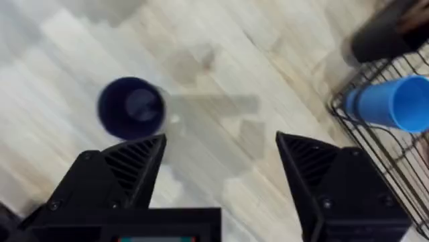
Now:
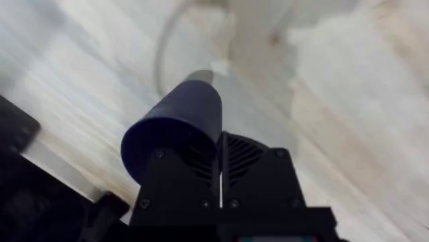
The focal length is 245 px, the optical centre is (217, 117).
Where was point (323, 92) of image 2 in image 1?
[244, 106]
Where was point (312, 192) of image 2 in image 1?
[244, 196]
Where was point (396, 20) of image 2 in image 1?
[284, 60]
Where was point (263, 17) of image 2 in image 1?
[200, 50]
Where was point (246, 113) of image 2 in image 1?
[188, 121]
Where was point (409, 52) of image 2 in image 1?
[295, 81]
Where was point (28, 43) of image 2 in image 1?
[3, 50]
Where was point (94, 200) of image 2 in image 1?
[24, 216]
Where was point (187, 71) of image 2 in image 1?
hidden
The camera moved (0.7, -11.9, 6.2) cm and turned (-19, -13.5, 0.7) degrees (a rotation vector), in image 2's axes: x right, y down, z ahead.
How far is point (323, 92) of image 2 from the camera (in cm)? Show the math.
In image 1: (244, 106)
Lens distortion: small
With the camera's turn undone = (244, 106) rotated by (19, 13.5, -0.7) degrees = (310, 16)
Disparity in y = 16 - 92 = -76 px
Pixels from centre = 16 - 117 = -101 px
Depth = (focal length × move down - pixels from centre × move ahead) / disparity = (245 × (-11.9) - (-101) × 6.2) / (-76) = (-2915.5 - (-626.2)) / (-76) = -2289.3 / (-76) = 30.1 cm
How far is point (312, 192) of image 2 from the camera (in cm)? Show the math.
In image 1: (244, 196)
Lens distortion: small
With the camera's turn undone = (244, 196) rotated by (19, 13.5, -0.7) degrees = (303, 113)
Disparity in y = 113 - 192 = -79 px
Pixels from centre = 113 - 117 = -4 px
Depth = (focal length × move down - pixels from centre × move ahead) / disparity = (245 × (-11.9) - (-4) × 6.2) / (-79) = (-2915.5 - (-24.8)) / (-79) = -2890.7 / (-79) = 36.6 cm
